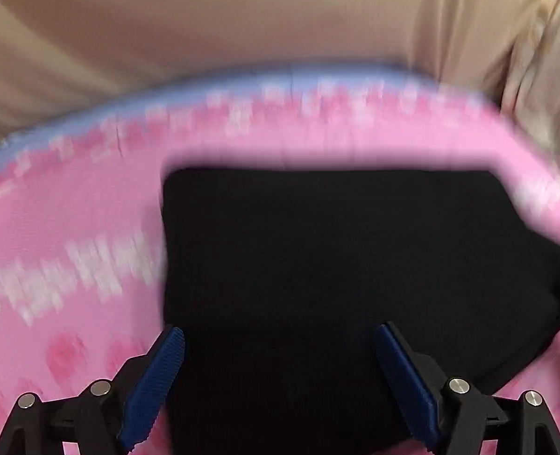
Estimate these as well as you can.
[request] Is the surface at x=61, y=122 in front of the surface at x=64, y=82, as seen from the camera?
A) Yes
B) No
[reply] B)
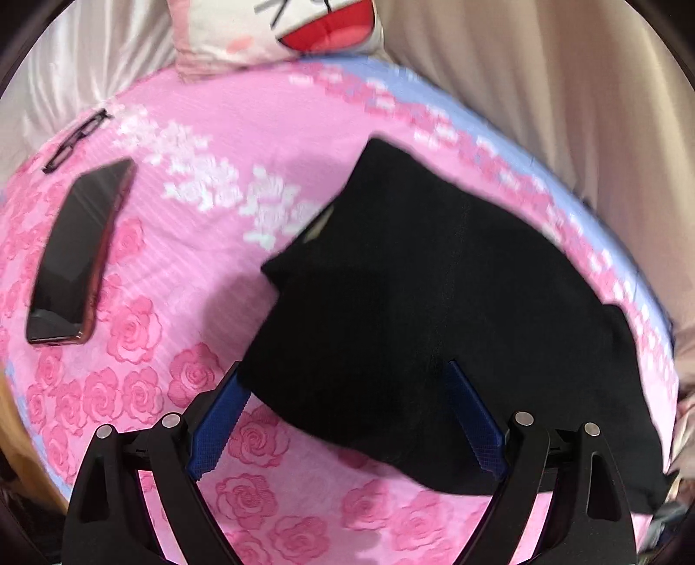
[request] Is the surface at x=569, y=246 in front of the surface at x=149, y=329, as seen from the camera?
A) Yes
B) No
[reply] B)
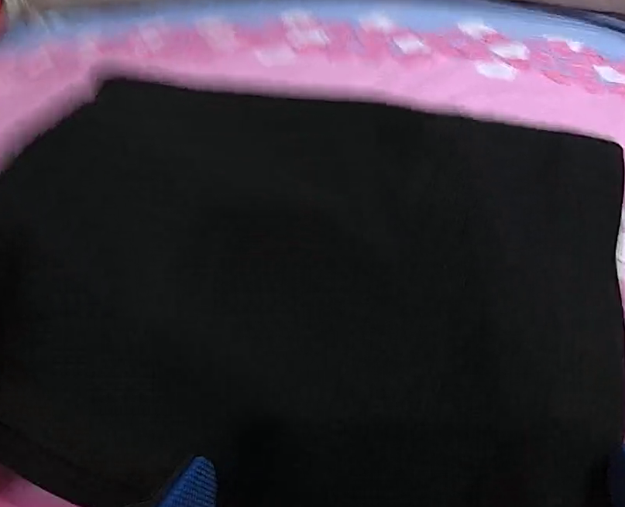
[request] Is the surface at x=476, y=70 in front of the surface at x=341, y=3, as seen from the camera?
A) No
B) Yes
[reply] B)
